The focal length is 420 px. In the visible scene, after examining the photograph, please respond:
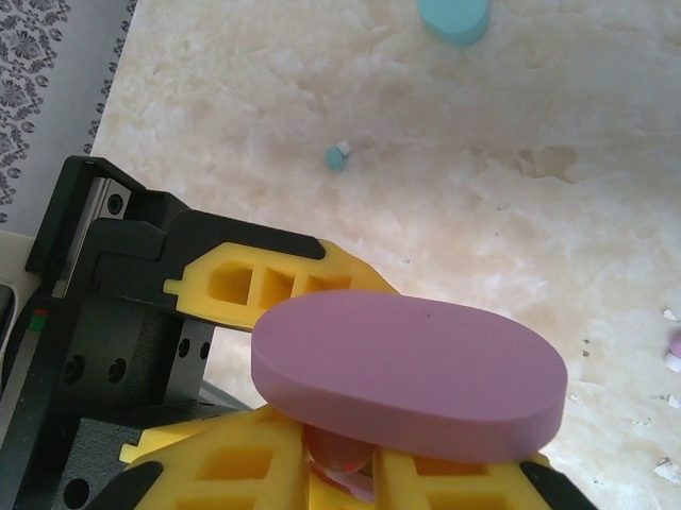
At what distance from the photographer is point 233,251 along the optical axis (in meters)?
0.104

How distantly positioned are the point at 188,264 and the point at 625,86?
0.326 m

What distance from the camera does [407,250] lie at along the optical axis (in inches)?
13.54

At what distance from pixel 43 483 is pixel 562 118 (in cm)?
34.9

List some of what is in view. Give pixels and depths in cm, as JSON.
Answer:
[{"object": "light blue earbud", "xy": [337, 158], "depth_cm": 36.6}, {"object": "worktop", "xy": [532, 213], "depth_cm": 30.7}, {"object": "turquoise case", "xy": [452, 16], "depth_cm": 32.2}]

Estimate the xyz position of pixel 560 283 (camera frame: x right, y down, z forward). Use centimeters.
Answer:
(15.6, 1.7, 29.5)

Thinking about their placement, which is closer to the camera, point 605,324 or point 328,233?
point 605,324

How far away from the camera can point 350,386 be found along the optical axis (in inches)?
2.64

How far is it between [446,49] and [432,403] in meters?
0.353

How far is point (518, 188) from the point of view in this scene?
1.026ft

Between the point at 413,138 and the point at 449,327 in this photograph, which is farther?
the point at 413,138

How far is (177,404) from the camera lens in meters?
0.132

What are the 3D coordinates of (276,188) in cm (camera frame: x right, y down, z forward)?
(-6.2, -6.8, 40.3)

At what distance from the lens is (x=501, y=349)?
3.00 inches

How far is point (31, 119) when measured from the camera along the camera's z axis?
0.520 metres

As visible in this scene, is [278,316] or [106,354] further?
[106,354]

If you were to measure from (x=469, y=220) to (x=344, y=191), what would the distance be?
112mm

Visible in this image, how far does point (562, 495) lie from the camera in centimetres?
5.5
